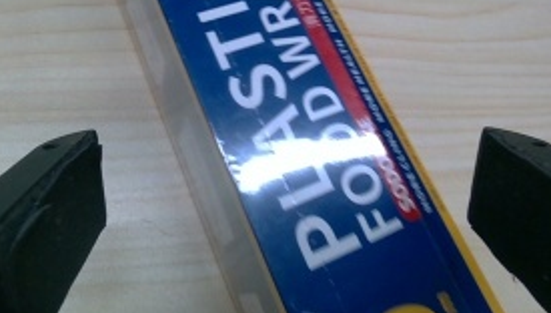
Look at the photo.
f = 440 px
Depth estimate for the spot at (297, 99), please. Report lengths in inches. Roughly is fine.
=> 4in
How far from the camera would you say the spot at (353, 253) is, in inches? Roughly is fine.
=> 4in
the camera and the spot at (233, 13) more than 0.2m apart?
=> Nope
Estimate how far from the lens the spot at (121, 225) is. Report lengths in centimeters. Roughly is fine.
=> 14cm
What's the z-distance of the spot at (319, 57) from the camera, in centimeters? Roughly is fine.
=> 11cm
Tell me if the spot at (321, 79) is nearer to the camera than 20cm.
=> Yep
